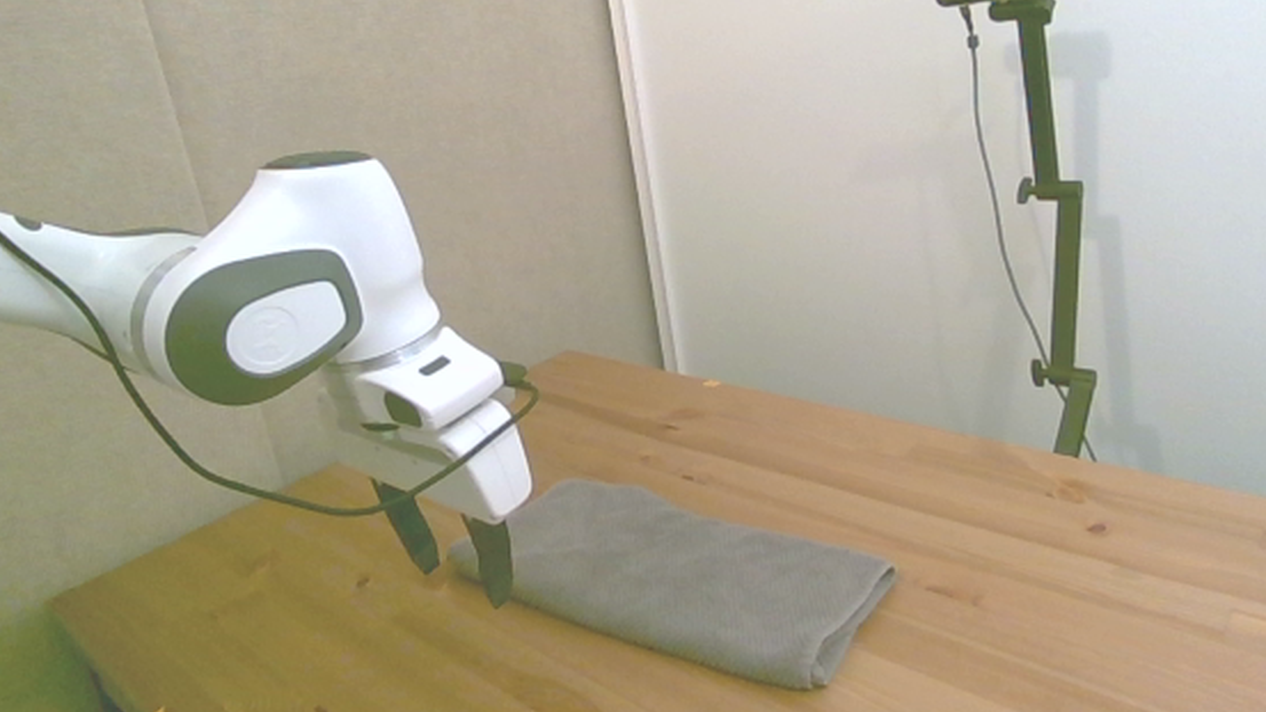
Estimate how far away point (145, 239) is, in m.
0.595
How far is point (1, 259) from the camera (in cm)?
51.7
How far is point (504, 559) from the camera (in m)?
0.673
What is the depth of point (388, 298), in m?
0.596
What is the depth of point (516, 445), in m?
0.616
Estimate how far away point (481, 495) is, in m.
0.601
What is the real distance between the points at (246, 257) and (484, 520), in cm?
24.7
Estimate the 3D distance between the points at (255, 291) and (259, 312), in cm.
1.2
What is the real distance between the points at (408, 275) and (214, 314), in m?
0.128
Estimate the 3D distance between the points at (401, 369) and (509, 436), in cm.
8.4
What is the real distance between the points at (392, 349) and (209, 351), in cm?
11.9
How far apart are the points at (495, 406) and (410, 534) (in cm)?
18.0
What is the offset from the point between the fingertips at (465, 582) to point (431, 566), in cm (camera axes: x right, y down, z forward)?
-3.4, -0.5, 2.2
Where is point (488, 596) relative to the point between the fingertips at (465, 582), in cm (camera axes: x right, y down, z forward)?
2.7, -0.4, -4.0
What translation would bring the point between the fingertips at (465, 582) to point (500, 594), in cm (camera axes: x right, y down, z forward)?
3.5, -0.4, -3.5
